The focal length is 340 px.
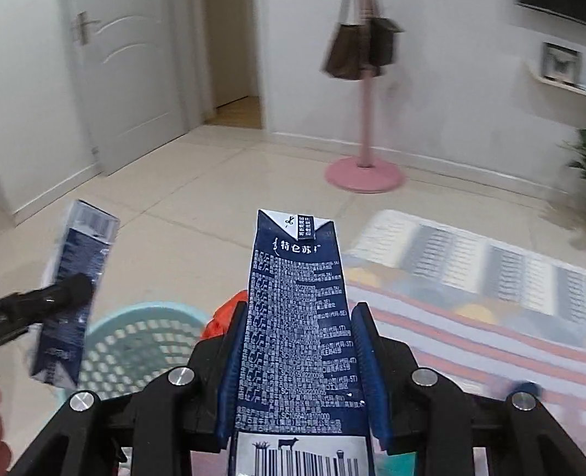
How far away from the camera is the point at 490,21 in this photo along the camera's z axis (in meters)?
1.06

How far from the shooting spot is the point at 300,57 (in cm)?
162.3

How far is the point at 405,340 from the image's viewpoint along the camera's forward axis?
0.34 meters

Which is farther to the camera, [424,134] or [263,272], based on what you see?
[424,134]

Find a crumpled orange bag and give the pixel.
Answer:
(226, 309)

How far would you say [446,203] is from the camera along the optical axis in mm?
1343

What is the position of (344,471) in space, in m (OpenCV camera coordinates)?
(0.013, 0.063, 0.075)

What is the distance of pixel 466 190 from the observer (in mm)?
1430

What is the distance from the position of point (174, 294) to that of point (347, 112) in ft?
4.13

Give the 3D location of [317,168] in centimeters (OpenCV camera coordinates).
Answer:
(12.3, -34.5, 165.9)

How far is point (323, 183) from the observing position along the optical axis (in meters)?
1.53

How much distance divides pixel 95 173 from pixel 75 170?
0.460 ft

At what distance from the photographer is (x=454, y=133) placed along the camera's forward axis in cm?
144.2

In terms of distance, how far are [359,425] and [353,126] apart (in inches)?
69.40

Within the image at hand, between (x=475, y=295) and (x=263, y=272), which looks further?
(x=475, y=295)

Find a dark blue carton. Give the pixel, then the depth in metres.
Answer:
[299,342], 0.106 metres

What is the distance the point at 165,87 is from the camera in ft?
6.71

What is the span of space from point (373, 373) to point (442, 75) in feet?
5.28
